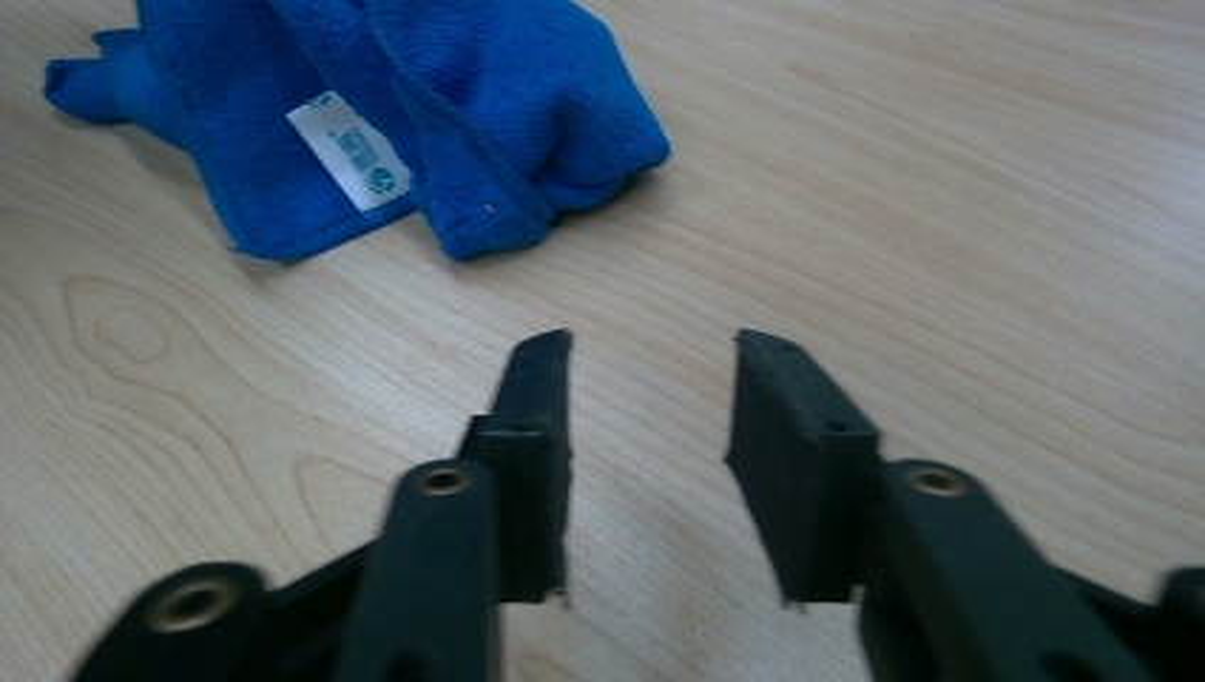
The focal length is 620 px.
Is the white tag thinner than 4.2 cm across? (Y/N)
Y
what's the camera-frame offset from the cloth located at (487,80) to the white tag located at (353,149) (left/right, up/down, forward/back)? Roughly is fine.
left: 4 cm / down: 1 cm / forward: 1 cm
